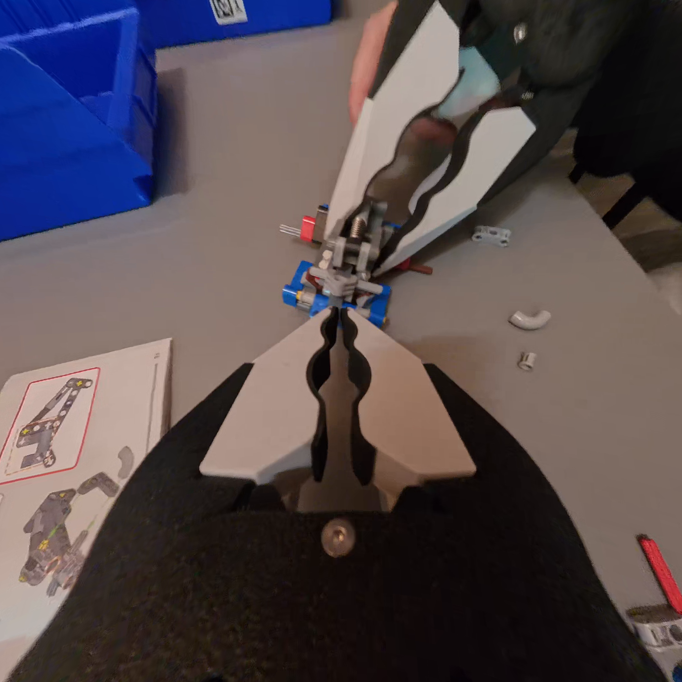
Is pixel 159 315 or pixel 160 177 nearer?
pixel 159 315

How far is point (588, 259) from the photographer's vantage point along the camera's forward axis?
18.0 centimetres

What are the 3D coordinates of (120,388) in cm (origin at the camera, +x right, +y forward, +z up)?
(-13.0, 16.9, -2.8)

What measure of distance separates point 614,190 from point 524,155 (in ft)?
4.93

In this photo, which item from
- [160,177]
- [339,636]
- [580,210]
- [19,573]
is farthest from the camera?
[160,177]

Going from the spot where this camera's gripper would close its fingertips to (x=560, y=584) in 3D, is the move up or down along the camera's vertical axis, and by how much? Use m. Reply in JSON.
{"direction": "down", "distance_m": 0.055}

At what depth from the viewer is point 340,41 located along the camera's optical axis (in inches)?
12.31

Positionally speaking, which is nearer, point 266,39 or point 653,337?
point 653,337

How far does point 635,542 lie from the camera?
0.405 feet

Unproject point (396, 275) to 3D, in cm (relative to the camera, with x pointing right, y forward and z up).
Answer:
(3.6, 18.8, 4.3)

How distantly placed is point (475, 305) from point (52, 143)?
27.8cm

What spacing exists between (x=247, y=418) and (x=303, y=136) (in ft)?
0.88

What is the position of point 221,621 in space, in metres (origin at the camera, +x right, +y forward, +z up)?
(-0.017, 0.041, -0.040)

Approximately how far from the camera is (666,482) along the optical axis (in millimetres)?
131

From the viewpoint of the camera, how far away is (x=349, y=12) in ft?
1.32

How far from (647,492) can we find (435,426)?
135mm

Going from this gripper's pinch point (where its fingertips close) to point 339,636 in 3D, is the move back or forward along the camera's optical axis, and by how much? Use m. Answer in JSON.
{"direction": "back", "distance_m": 0.113}

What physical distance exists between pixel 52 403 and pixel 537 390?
275 millimetres

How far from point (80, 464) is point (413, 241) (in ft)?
0.69

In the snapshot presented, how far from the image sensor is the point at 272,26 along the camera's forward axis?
1.284 ft

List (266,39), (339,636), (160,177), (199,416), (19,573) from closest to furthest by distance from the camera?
(339,636)
(199,416)
(19,573)
(160,177)
(266,39)

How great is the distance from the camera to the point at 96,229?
0.748 feet

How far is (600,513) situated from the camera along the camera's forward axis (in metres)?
0.13

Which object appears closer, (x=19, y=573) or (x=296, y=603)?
(x=296, y=603)

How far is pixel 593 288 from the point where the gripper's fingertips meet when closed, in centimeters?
15.4

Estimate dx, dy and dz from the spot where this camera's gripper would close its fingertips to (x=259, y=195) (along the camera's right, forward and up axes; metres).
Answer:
(-0.065, 0.076, 0.102)

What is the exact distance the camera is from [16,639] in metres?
0.13
